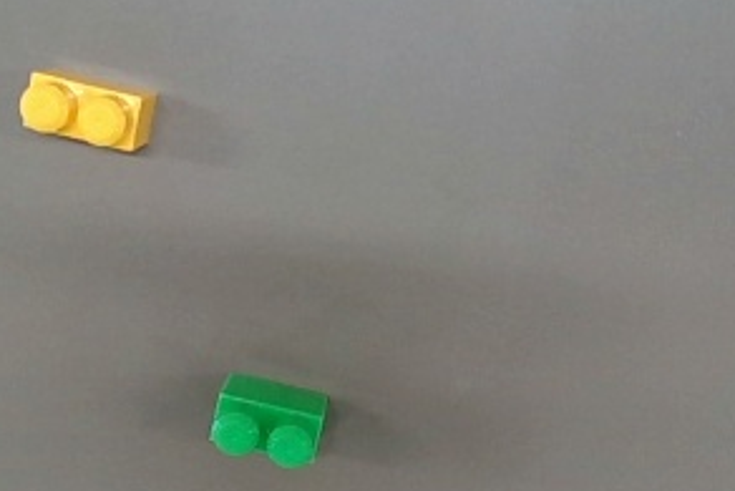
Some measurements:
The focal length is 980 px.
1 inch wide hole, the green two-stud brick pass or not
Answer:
No
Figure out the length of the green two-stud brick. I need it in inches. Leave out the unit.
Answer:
2.4
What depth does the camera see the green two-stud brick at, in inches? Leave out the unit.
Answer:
22.3
